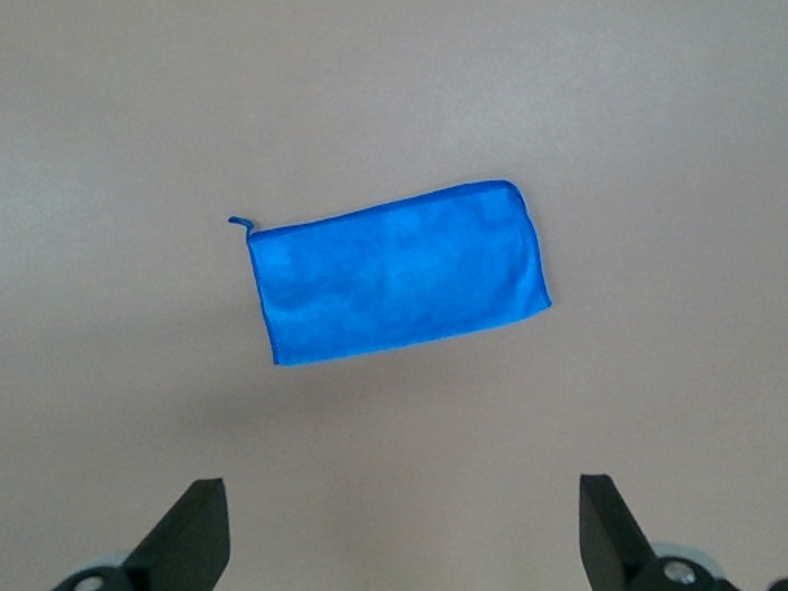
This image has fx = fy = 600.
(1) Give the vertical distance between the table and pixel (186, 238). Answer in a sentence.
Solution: Relative to the table, the height of pixel (186, 238) is 0.0 inches.
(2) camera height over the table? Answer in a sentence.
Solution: The camera is 24.6 inches above the table.
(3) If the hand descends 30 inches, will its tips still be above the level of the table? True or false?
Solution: false
